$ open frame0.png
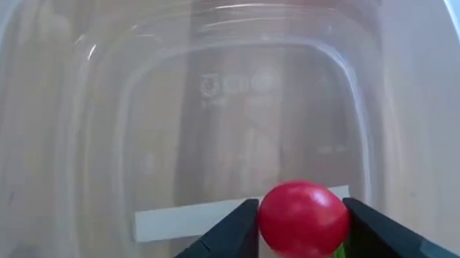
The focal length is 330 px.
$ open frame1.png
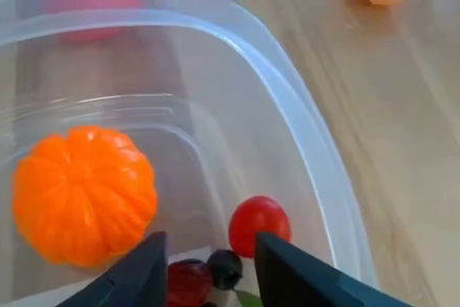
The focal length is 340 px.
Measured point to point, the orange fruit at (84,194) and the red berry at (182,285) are 0.049 m apart.
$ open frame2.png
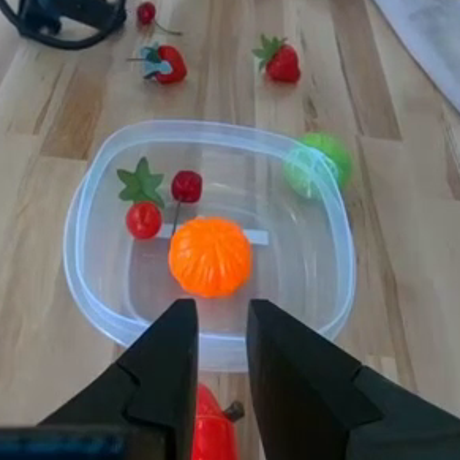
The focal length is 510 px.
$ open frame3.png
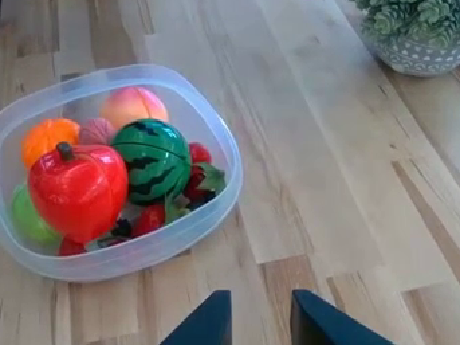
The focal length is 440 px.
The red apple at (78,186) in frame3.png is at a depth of 0.249 m.
